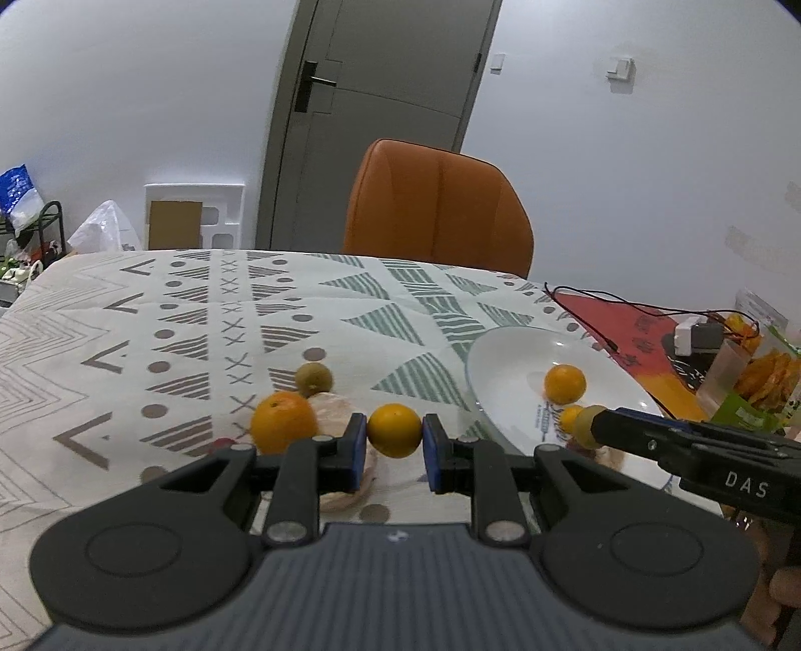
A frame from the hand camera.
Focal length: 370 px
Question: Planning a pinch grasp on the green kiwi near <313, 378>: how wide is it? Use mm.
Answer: About 28 mm.

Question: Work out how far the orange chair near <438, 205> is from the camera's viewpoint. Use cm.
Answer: About 79.6 cm.

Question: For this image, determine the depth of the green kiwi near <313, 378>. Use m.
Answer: About 0.256 m.

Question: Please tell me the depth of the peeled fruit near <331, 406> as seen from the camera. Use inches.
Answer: About 9.6 in.

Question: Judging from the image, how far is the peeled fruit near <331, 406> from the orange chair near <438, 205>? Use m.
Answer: About 0.660 m.

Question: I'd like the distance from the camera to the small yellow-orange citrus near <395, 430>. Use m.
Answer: About 0.140 m.

